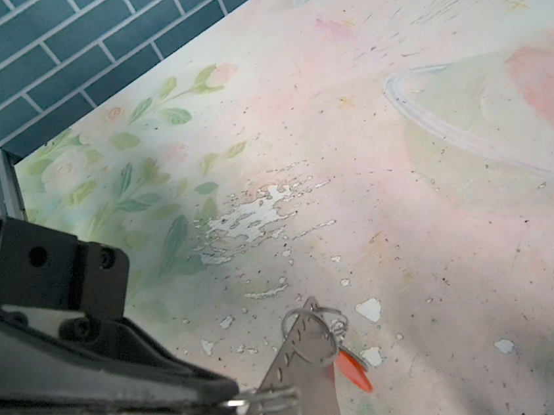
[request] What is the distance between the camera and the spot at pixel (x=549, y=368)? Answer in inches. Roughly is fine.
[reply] around 11in
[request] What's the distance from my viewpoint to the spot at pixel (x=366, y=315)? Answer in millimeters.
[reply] around 351mm
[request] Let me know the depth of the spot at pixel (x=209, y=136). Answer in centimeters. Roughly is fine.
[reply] around 54cm
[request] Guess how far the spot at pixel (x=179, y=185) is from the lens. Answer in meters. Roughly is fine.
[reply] around 0.51m
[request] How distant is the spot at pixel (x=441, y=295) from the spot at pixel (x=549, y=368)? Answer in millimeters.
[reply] around 84mm
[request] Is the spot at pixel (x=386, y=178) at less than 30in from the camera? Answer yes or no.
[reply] yes
